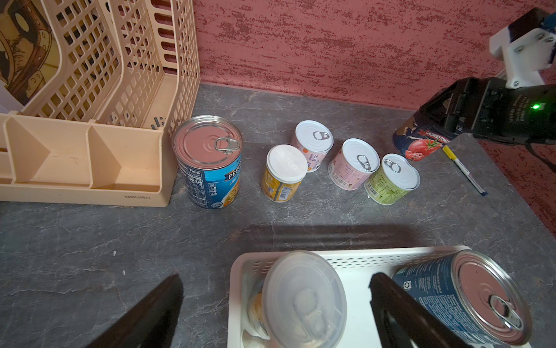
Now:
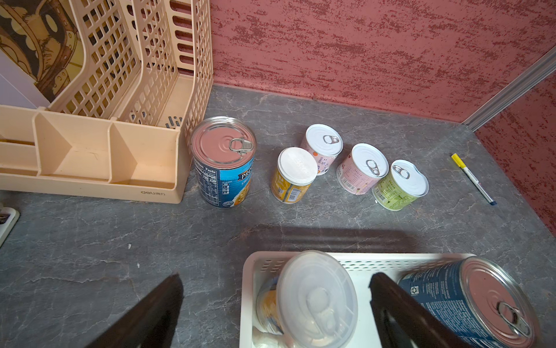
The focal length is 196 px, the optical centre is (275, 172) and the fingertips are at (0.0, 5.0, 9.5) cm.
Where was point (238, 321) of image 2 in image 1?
[227, 325]
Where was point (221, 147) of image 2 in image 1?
[206, 147]
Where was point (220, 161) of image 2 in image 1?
[205, 161]
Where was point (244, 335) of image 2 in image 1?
[232, 339]
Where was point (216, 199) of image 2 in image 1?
[204, 201]
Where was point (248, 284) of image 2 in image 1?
[237, 287]
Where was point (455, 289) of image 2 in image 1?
[447, 284]
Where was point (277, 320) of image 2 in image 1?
[264, 324]
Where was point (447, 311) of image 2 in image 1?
[438, 305]
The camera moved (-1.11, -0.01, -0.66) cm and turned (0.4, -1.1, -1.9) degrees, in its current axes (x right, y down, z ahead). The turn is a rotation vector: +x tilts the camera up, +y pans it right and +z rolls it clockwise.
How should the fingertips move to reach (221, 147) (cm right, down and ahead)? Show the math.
In image 1: (206, 147)
Lens distortion: small
With the camera's turn undone = (206, 147) rotated by (-0.4, 1.1, 1.9) degrees = (211, 146)
Parallax in x = 211 - 221 = -10 px
Pixels from centre = 211 - 275 = -64 px
Depth = (focal length * move right - pixels from centre * move ahead) / parallax = (196 * (-1.11) - (-64) * (-0.66)) / (-10) = (-217.56 - 42.24) / (-10) = -259.8 / (-10) = 26.0 cm
Right of the camera ≈ -7.3 cm
Down from the camera ≈ -3.1 cm
Offset = (right, down, depth) - fingertips = (-7.3, -3.1, 26.0) - (0.0, 5.0, 9.5) = (-7.3, -8.1, 16.5) cm
Would the fingertips close on that exact spot? no
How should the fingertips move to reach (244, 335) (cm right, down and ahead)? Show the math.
In image 1: (232, 339)
Lens distortion: small
With the camera's turn undone = (232, 339) rotated by (-0.4, 1.1, 1.9) degrees = (230, 339)
Parallax in x = 230 - 244 = -14 px
Pixels from centre = 230 - 275 = -45 px
Depth = (focal length * move right - pixels from centre * move ahead) / parallax = (196 * (-1.11) - (-45) * (-0.66)) / (-14) = (-217.56 - 29.7) / (-14) = -247.26 / (-14) = 17.7 cm
Right of the camera ≈ -2.9 cm
Down from the camera ≈ 13.8 cm
Offset = (right, down, depth) - fingertips = (-2.9, 13.8, 17.7) - (0.0, 5.0, 9.5) = (-2.9, 8.8, 8.2) cm
Would the fingertips close on that exact spot? no
